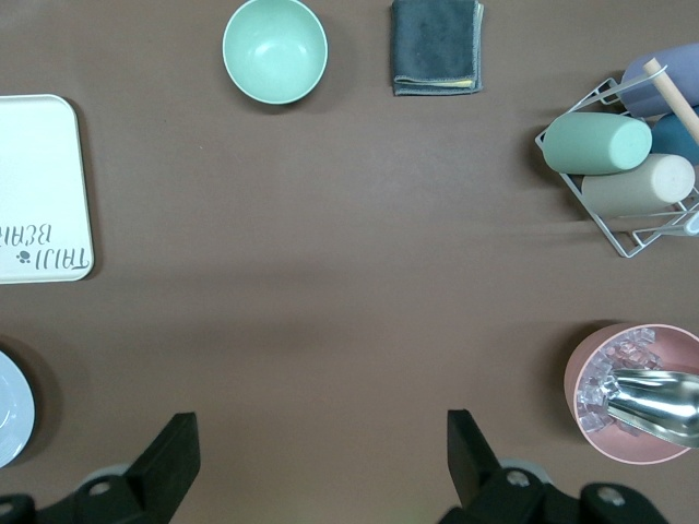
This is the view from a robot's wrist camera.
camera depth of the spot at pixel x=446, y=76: 58.2 centimeters
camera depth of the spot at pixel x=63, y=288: 63.2 centimeters
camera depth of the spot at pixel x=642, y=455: 57.8 centimeters
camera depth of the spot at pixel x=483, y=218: 61.9 centimeters
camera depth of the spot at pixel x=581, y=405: 58.7 centimeters
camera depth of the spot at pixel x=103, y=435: 66.1 centimeters
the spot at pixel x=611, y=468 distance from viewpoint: 66.7 centimeters
